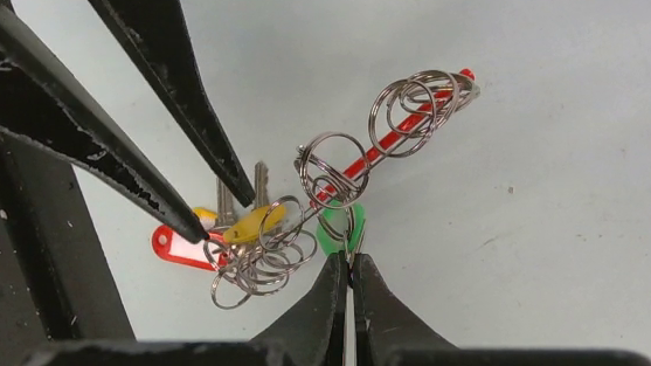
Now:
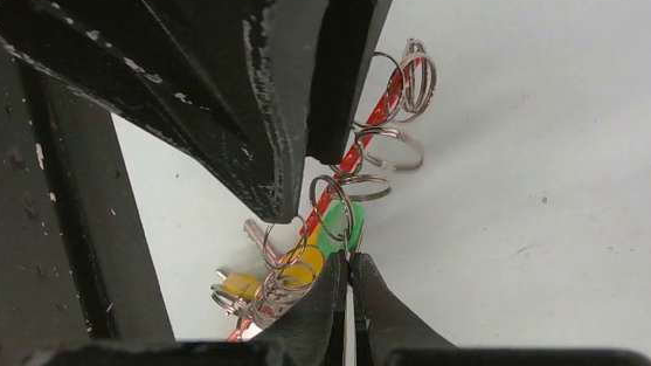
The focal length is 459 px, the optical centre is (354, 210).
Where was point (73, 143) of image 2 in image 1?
[21, 156]
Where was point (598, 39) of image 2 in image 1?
[564, 18]
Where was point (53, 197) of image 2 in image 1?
[3, 214]
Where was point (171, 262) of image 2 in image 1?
[131, 273]
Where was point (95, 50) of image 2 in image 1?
moved
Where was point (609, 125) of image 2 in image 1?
[576, 109]
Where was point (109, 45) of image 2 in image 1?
moved
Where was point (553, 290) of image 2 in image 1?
[521, 280]
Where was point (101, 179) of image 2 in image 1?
[53, 192]
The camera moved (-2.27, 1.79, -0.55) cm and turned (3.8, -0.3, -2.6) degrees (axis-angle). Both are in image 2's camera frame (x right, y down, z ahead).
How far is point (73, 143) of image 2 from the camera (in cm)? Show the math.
Same point in image 1: (21, 156)
Lens distortion: small
Corrected for the turn = (21, 156) rotated by (-3.8, 0.3, 2.6) degrees = (29, 172)
Shift in x = 29 − 73 = -44 px
Pixels from centre = 29 − 354 = -325 px
Depth = (focal length × move right − pixels from centre × move ahead) / shift = (459 × (-2.27) − (-325) × (-0.55)) / (-44) = (-1041.93 − 178.75) / (-44) = -1220.68 / (-44) = 27.7 cm
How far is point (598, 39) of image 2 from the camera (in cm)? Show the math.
Same point in image 1: (564, 18)
Lens distortion: small
Corrected for the turn = (564, 18) rotated by (-3.8, 0.3, 2.6) degrees = (569, 62)
Shift in x = 569 − 598 = -29 px
Pixels from centre = 569 − 354 = 215 px
Depth = (focal length × move right − pixels from centre × move ahead) / shift = (459 × (-2.27) − 215 × (-0.55)) / (-29) = (-1041.93 − (-118.25)) / (-29) = -923.68 / (-29) = 31.9 cm
